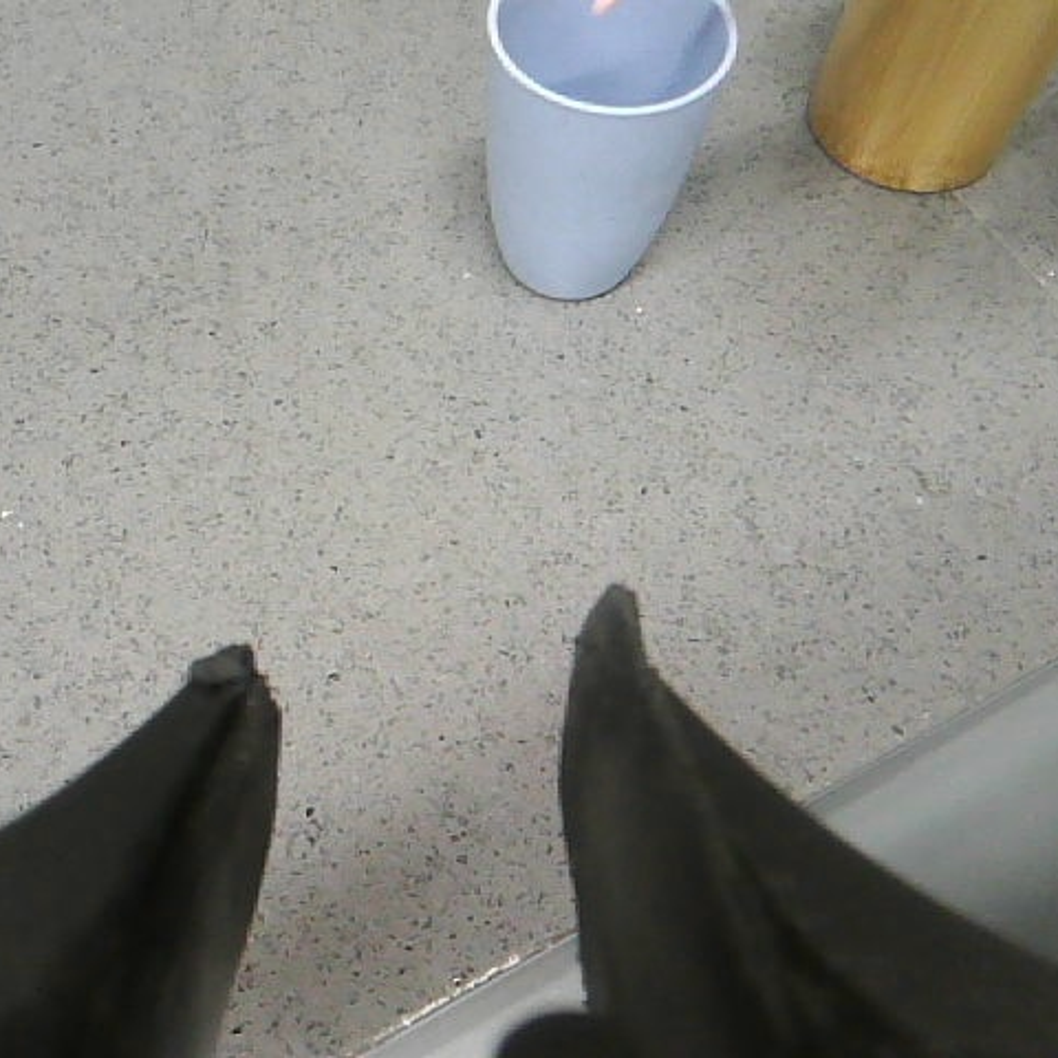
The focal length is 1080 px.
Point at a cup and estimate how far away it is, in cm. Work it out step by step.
Pixel: (563, 177)
Edge pixels: (488, 149), (693, 149)
Apparent size = 693 - 488 = 205 px
Physical size: about 6.7 cm
Depth = focal length * physical size / apparent size = 1080 * 6.7 / 205 = 35.3 cm
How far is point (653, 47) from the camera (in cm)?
37.5
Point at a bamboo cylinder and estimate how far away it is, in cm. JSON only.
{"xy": [926, 87], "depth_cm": 41.1}
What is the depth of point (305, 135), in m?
0.459
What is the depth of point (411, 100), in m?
0.471
